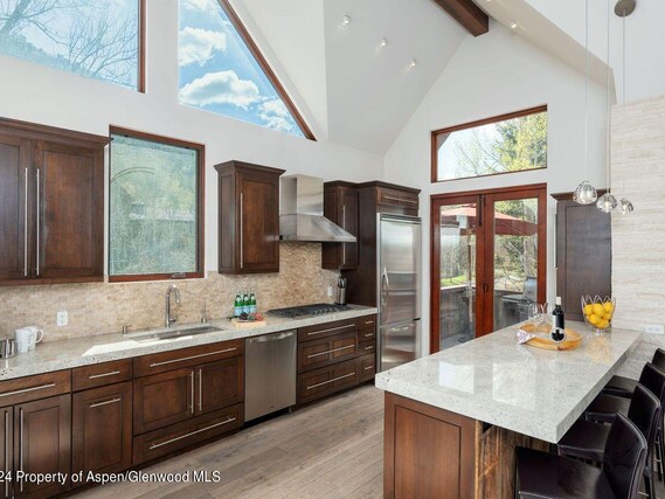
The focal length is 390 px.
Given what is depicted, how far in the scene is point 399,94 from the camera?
520 cm

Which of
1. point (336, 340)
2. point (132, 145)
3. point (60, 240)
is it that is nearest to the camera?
point (60, 240)

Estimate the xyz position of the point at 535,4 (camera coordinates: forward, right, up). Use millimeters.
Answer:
(3274, 1750, 2109)

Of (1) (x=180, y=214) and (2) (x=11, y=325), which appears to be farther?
(1) (x=180, y=214)

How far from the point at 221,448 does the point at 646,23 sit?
15.7 feet

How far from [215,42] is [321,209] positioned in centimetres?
210

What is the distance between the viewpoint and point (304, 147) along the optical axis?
15.9ft

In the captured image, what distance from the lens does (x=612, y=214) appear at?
122 inches

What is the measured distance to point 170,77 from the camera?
3.67 m

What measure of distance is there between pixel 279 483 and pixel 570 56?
4518 millimetres

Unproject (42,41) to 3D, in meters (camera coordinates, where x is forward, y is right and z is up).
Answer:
(3.09, -2.27, 1.63)

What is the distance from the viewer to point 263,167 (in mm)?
4003

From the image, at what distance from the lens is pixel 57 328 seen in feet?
9.89

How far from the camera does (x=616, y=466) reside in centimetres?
153

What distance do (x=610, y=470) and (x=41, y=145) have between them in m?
3.72

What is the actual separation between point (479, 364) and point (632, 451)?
2.87 ft

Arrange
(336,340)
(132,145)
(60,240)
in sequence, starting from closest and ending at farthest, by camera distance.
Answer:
(60,240) < (132,145) < (336,340)

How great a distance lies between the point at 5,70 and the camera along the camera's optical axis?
2.82m

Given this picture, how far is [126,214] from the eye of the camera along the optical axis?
3.49 meters

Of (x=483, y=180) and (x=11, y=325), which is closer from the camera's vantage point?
(x=11, y=325)

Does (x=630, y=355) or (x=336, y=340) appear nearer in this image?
(x=630, y=355)

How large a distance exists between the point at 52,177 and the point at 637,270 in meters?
4.44

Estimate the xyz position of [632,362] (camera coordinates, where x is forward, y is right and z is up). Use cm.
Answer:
(308, 244, -92)
